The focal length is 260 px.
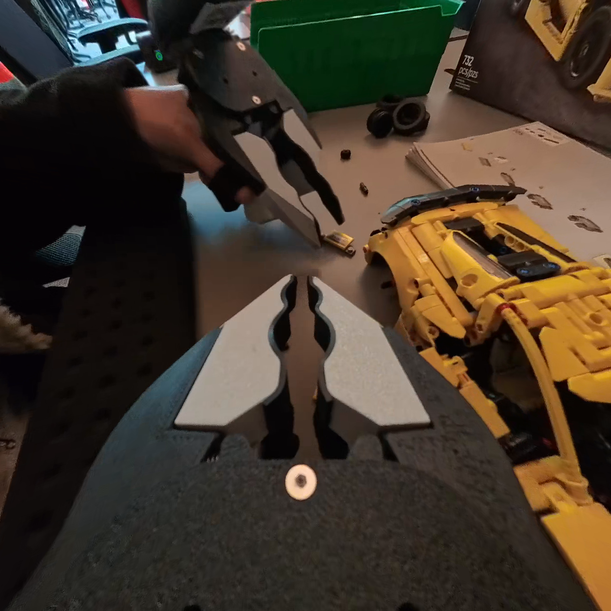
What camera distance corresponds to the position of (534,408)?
0.431 feet

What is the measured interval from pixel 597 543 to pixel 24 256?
1.420 feet

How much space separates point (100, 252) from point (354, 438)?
27.1 centimetres

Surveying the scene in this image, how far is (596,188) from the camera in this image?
0.849 ft

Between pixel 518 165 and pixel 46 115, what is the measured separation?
17.84 inches

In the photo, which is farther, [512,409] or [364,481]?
[512,409]

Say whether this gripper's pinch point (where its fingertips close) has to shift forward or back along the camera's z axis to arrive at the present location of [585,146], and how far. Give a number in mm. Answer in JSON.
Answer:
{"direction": "forward", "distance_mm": 153}

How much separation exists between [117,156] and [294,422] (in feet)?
0.847

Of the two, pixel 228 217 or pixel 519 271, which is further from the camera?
pixel 228 217

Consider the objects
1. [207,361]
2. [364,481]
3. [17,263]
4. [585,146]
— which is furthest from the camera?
[585,146]

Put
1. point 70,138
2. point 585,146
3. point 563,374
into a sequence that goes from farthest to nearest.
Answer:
point 585,146
point 70,138
point 563,374

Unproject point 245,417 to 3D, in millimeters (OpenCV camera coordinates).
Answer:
(-15, 29, 65)

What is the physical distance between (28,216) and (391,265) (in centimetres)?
31.7

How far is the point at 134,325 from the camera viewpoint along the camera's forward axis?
0.188 m

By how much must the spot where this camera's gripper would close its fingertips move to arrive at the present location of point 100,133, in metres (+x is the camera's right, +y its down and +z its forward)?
(-0.163, -0.122, 0.053)

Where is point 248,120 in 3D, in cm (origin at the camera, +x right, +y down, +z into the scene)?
(-4.2, -13.6, 18.9)

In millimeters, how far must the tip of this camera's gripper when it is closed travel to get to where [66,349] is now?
174

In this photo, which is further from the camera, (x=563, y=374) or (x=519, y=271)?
(x=519, y=271)

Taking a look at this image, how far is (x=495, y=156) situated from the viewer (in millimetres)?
308

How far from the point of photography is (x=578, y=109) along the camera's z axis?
1.021 feet

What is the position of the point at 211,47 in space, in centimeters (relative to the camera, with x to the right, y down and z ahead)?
(-6.5, -17.7, 17.6)

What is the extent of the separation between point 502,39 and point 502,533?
552 mm

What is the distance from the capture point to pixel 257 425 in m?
0.069

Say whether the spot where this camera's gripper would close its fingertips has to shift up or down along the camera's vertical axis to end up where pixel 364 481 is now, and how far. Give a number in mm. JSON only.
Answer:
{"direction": "down", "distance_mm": 49}

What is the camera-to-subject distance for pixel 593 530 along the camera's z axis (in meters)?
0.093

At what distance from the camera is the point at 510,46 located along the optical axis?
343 mm

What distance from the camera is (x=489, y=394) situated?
130mm
